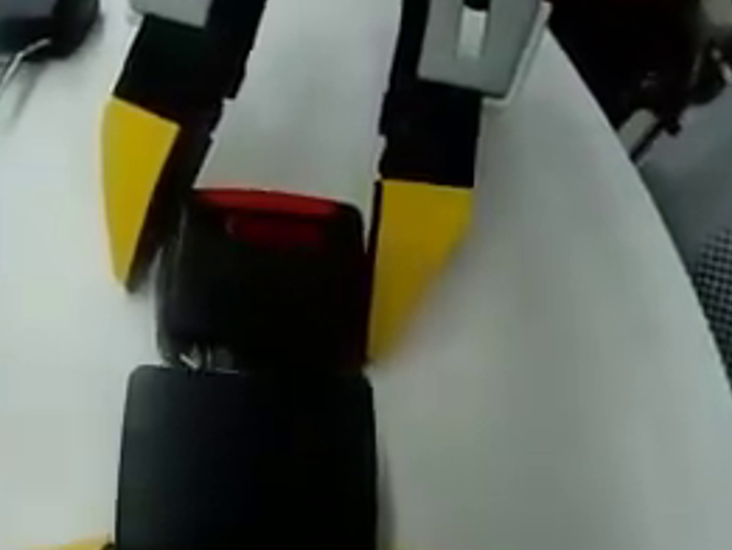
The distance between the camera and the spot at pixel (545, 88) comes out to 0.253 m.
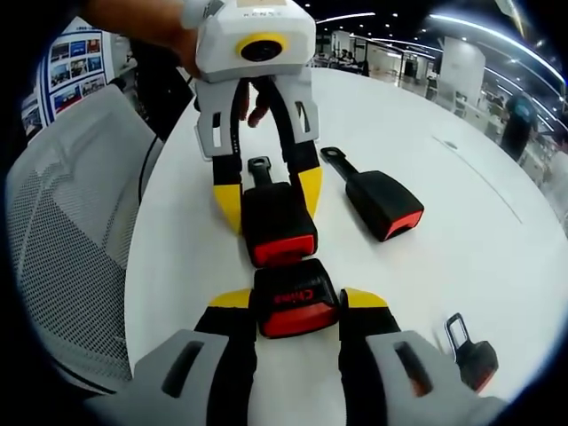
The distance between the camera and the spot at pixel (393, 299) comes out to 0.122 m.
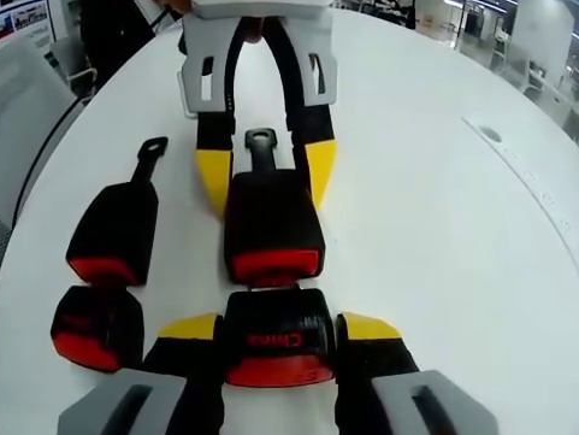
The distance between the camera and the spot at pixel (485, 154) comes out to 0.243 m.
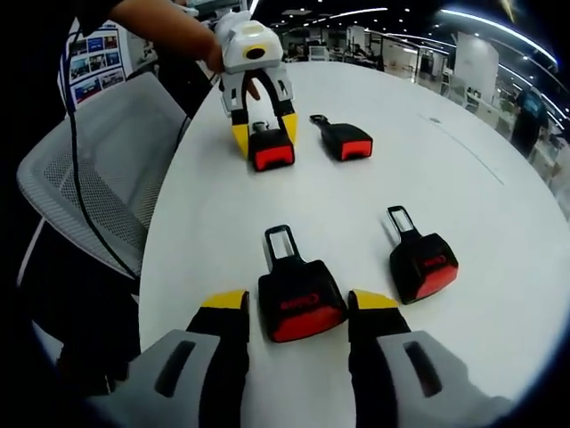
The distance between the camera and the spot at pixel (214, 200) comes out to 0.212 m.
